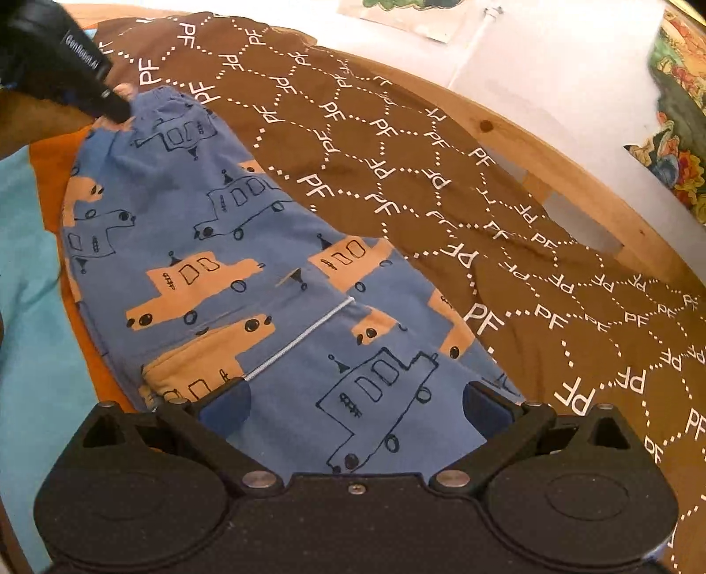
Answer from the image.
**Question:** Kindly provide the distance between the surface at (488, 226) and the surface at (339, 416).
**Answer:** 11.6 inches

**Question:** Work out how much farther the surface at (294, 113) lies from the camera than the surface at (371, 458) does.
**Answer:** 6.9 inches

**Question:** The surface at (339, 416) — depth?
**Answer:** 6.3 inches

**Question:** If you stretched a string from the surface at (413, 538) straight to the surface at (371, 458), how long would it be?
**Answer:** 4.5 inches

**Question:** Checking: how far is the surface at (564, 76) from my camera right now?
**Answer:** 14.4 inches

